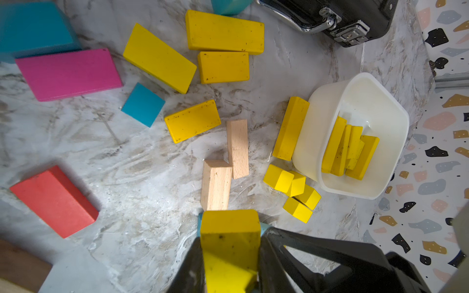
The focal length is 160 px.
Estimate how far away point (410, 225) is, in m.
0.480
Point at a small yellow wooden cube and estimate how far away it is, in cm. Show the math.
Location: (277, 178)
Endpoints: (274, 188), (282, 169)
Span in pixels = √((282 - 274)² + (188 - 169)²) = 21 px
Real span ≈ 2.9 cm
Depth = focal length · real span / span in pixels = 160 · 2.9 / 21 = 22.1 cm
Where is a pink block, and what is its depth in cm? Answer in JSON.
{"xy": [62, 75], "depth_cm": 13.0}
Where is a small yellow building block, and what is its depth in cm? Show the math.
Location: (199, 118)
Endpoints: (169, 131), (217, 111)
Span in pixels = √((217 - 169)² + (131 - 111)²) = 52 px
Real span ≈ 5.8 cm
Depth = focal length · real span / span in pixels = 160 · 5.8 / 52 = 17.8 cm
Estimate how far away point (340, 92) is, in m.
0.213
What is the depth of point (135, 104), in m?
0.156
